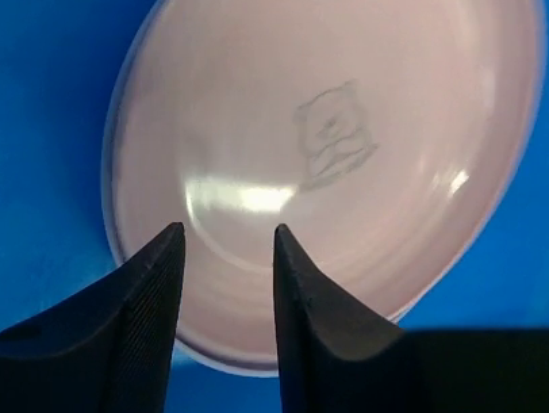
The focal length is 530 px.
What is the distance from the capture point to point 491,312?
1.209 feet

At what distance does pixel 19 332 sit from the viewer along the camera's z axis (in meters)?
0.075

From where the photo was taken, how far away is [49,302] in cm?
20.0

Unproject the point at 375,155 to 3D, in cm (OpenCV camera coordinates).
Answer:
(4.6, -2.4, 24.3)

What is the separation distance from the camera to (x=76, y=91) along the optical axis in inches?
7.04

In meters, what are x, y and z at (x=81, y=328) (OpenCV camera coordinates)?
(-0.028, 0.018, 0.077)

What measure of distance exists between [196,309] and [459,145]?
0.485 ft

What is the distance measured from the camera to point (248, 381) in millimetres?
270

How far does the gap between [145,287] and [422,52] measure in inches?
7.23

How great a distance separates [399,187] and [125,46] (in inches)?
5.68

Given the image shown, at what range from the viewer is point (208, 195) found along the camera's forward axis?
208mm

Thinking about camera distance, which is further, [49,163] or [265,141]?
[265,141]

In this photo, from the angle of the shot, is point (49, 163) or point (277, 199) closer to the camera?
point (49, 163)

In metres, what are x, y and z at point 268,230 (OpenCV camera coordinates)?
(-0.003, 0.010, 0.229)

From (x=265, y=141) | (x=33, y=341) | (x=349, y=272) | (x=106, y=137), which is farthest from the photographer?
(x=349, y=272)

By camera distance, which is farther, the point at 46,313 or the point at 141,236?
the point at 141,236

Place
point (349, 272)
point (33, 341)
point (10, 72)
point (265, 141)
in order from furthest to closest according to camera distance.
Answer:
point (349, 272)
point (265, 141)
point (10, 72)
point (33, 341)

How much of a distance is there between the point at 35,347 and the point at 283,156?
0.162 meters

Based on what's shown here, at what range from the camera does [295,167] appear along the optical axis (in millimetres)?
224

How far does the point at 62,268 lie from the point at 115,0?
0.328ft

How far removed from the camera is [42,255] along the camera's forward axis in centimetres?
19.2

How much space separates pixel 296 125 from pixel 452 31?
85 millimetres

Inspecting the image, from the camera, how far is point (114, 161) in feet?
0.597
